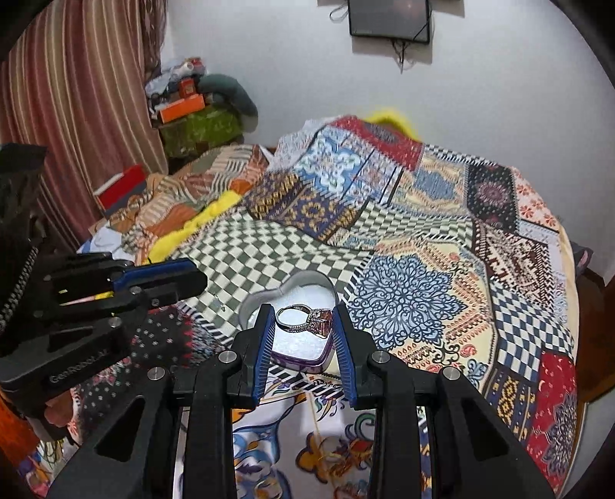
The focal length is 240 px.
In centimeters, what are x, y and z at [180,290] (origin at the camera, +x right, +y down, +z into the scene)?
(-6.9, 2.1, 12.5)

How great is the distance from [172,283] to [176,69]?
1.74 meters

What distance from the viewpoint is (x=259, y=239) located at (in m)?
0.33

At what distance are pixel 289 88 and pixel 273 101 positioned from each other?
0.15 metres

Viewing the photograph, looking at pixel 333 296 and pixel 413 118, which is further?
pixel 413 118

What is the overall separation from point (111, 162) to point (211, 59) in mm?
1019

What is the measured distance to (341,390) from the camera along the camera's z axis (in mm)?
170

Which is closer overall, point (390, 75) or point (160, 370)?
point (160, 370)

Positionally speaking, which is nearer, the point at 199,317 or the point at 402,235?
the point at 199,317

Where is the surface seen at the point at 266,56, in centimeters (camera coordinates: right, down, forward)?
(-20.4, -120.7, 107.0)

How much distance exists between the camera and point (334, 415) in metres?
0.14

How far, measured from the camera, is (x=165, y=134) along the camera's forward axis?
1.29m

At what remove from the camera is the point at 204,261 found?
0.30 meters

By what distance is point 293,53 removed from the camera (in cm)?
100.4

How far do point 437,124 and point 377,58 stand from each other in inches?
18.03

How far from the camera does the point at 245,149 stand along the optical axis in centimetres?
92.3

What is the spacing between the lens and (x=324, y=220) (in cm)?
38.6
